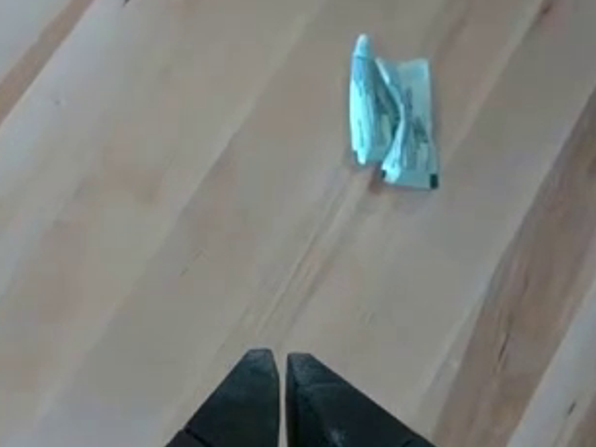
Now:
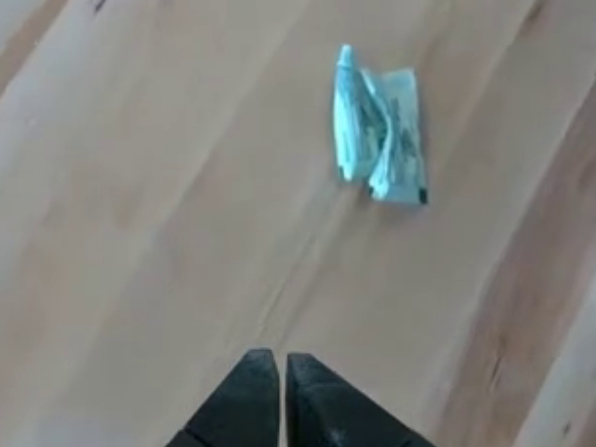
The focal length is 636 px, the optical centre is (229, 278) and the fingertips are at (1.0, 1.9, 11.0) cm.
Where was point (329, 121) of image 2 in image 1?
[345, 108]
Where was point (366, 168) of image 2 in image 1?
[379, 154]
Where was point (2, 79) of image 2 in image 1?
[36, 64]
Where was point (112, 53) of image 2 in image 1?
[140, 42]
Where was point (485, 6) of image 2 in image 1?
[498, 1]
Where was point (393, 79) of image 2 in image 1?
[408, 69]
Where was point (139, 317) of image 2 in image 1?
[159, 292]
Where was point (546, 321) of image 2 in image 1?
[553, 303]
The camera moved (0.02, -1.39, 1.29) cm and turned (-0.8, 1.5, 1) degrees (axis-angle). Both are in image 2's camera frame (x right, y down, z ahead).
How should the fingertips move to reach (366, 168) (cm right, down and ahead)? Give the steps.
Match in image 1: (379, 154)
Lens distortion: small
Without the rotation = (379, 154) rotated by (0.8, -1.5, -1) degrees = (360, 143)
Parallax in y = 143 - 168 = -25 px
Pixels from centre = 143 - 278 = -135 px
Depth = (focal length · move down - pixels from centre · move ahead) / parallax = (636 · (-1.39) - (-135) · 1.29) / (-25) = (-884.04 - (-174.15)) / (-25) = -709.89 / (-25) = 28.4 cm
Right of the camera = (x - centre x) · depth / focal length = (366 - 229) · 28.4 / 636 = 6.1 cm
Down from the camera = (y - centre y) · depth / focal length = (168 - 278) · 28.4 / 636 = -4.9 cm
Offset = (right, down, depth) - fingertips = (6.1, -4.9, 28.4) - (1.0, 1.9, 11.0) = (5.1, -6.8, 17.4) cm
Would the fingertips close on that exact spot? no
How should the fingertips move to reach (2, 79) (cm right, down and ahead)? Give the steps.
Match in image 1: (36, 64)
Lens distortion: small
Without the rotation = (36, 64) rotated by (0.8, -1.5, -1) degrees = (13, 56)
Parallax in y = 56 - 79 = -23 px
Pixels from centre = 56 - 278 = -222 px
Depth = (focal length · move down - pixels from centre · move ahead) / parallax = (636 · (-1.39) - (-222) · 1.29) / (-23) = (-884.04 - (-286.38)) / (-23) = -597.66 / (-23) = 26.0 cm
Right of the camera = (x - centre x) · depth / focal length = (2 - 229) · 26.0 / 636 = -9.3 cm
Down from the camera = (y - centre y) · depth / focal length = (79 - 278) · 26.0 / 636 = -8.1 cm
Offset = (right, down, depth) - fingertips = (-9.3, -8.1, 26.0) - (1.0, 1.9, 11.0) = (-10.3, -10.0, 15.0) cm
Would the fingertips close on that exact spot? no
